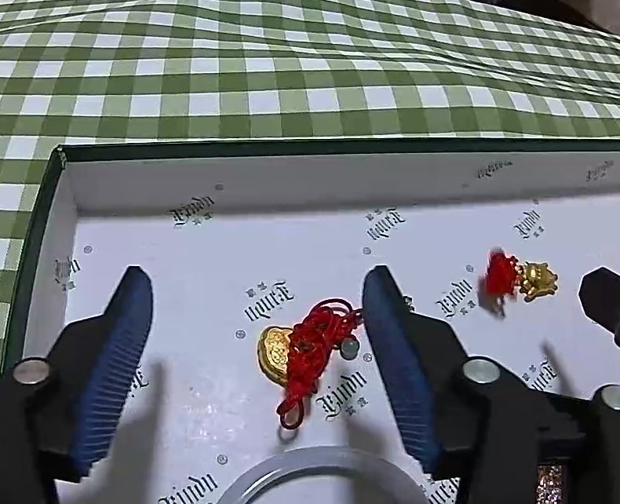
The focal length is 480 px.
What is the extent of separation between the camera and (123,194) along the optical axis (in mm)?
170

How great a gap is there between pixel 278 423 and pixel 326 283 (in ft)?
0.18

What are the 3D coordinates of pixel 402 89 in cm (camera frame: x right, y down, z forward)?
(4.8, -7.9, 23.0)

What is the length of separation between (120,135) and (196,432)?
0.14 meters

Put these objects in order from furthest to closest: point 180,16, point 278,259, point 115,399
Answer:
point 180,16
point 278,259
point 115,399

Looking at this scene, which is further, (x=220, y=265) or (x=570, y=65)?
(x=570, y=65)

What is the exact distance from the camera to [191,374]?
151 millimetres

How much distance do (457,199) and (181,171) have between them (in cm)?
11.8

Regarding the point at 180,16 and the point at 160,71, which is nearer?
the point at 160,71

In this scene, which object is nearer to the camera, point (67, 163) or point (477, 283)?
point (67, 163)

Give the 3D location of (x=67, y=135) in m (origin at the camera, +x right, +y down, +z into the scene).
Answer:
(-0.110, -0.050, 0.196)

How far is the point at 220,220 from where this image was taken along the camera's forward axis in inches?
7.22

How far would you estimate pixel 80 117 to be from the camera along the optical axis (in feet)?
0.67

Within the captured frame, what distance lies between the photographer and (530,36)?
353 millimetres

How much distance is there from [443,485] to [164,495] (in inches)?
3.39

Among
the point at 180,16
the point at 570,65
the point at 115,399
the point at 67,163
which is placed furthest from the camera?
the point at 570,65

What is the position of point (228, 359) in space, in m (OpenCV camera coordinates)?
(-0.026, 0.036, 0.156)

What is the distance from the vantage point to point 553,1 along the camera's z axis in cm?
133.8

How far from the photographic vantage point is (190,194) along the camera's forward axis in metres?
0.18

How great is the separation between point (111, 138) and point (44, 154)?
32mm

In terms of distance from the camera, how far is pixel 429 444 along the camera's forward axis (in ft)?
0.25

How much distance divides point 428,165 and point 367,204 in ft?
0.10

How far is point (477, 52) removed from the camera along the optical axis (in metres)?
0.32
